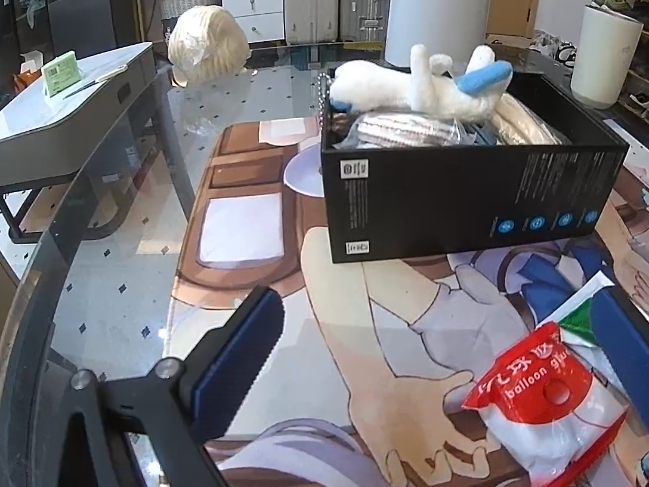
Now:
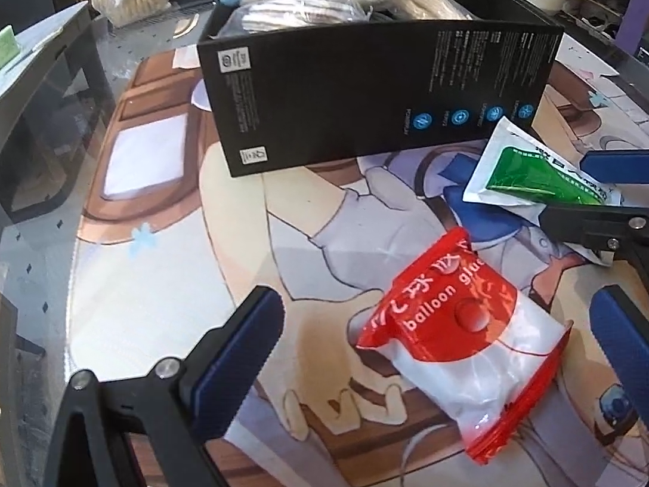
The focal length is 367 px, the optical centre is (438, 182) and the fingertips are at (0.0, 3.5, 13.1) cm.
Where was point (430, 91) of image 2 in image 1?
[516, 202]
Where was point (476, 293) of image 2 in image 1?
[562, 376]
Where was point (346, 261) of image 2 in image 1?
[442, 346]
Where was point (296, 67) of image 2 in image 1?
[406, 179]
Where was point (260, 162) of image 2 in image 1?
[362, 253]
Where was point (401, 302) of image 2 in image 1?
[505, 376]
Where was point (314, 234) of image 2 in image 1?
[413, 322]
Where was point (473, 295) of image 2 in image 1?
[559, 377]
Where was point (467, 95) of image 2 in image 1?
[545, 205]
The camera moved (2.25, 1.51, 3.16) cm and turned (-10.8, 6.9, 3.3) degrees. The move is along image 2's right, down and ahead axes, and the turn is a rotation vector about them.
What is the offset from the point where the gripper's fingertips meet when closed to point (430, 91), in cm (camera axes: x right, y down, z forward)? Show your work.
Match in image 1: (516, 202)
Lens distortion: small
With the camera's turn undone = (516, 202) rotated by (10.8, -6.9, -3.3) degrees = (470, 129)
Disparity in x = 470 − 430 = 40 px
Pixels from centre = 470 − 438 = 32 px
Depth = (focal length × move right − pixels from centre × move ahead) / disparity = (367 × 2.25 − 32 × 3.16) / 40 = (825.75 − 101.12) / 40 = 724.63 / 40 = 18.1 cm
Right of the camera = (x − centre x) × depth / focal length = (430 − 438) × 18.1 / 367 = -0.4 cm
Down from the camera = (y − centre y) × depth / focal length = (91 − 182) × 18.1 / 367 = -4.5 cm
Offset = (right, down, depth) − fingertips = (-0.4, -4.5, 18.1) − (0.0, 3.5, 13.1) = (-0.4, -8.0, 5.0) cm
Would the fingertips close on that exact spot? no
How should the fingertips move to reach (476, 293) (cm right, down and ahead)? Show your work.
Match in image 1: (562, 376)
Lens distortion: too large to triangulate
Estimated depth ≈ 11.8 cm
Right of the camera ≈ 1.3 cm
Down from the camera ≈ 3.7 cm
Offset = (right, down, depth) − fingertips = (1.3, 3.7, 11.8) − (0.0, 3.5, 13.1) = (1.3, 0.2, -1.3) cm
Would the fingertips close on that exact spot? yes
